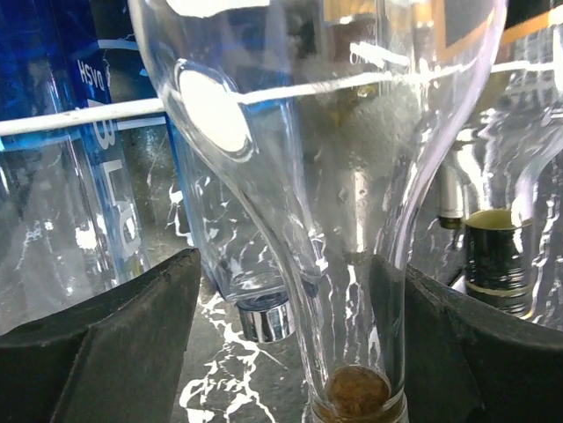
The camera sees pixel <542, 118> at a depth of 5 inches.
Measured from the camera, the closer of pixel <456, 285> and pixel <532, 25> is pixel <532, 25>.
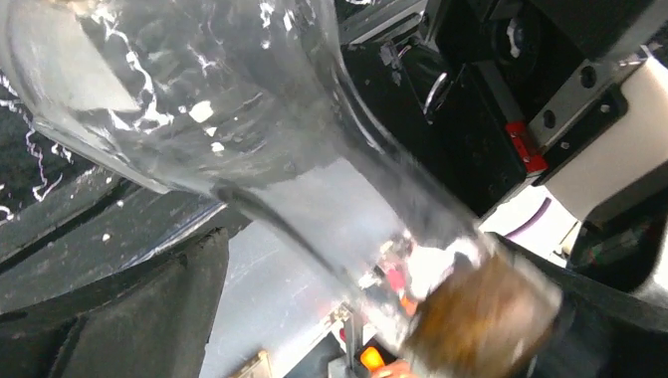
The camera sees pixel <500, 4> at a depth of 5 inches.
Measured from the camera, the closer of pixel <2, 133> and pixel <628, 164> is pixel <628, 164>.
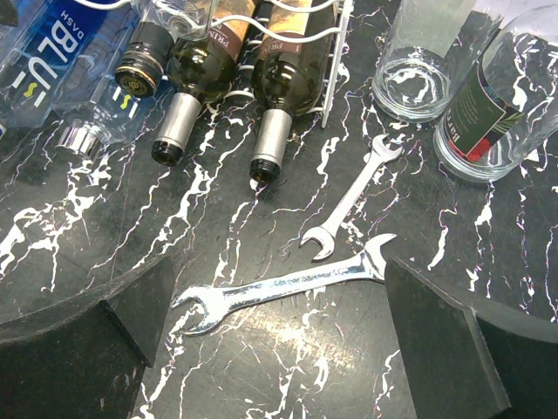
The camera sees pixel <462, 31> at a depth of 14 inches.
Measured from the camera, the closer of pixel <311, 388> and pixel <551, 238> is pixel <311, 388>.
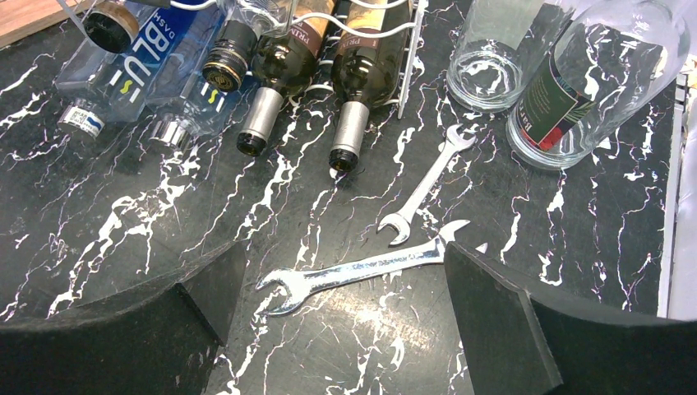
The camera sees pixel <127, 86> at a depth of 14 inches.
Measured from the camera, the closer of pixel <618, 145> and pixel <671, 297> is pixel <671, 297>.
